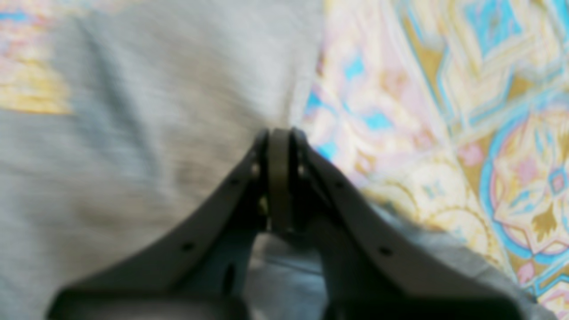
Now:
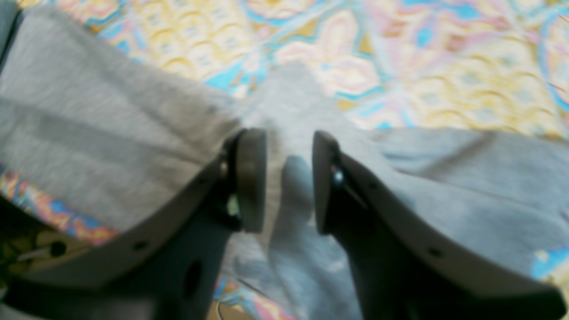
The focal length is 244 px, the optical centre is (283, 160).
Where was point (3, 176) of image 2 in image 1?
out of view
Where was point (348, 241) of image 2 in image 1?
on the gripper
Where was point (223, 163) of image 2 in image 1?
on the gripper
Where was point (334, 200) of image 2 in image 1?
on the gripper
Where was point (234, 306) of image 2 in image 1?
out of view
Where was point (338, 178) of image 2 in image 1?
on the gripper
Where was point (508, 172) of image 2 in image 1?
out of view
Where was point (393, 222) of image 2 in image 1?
on the gripper
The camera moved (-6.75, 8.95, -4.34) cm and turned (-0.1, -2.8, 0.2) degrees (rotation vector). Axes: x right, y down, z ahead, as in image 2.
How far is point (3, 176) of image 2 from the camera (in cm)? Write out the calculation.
In image 1: out of view, so can't triangulate
Estimated depth: about 24.5 cm
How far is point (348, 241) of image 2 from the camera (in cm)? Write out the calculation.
In image 1: it moves with the camera, so can't triangulate
Estimated depth: about 8.9 cm
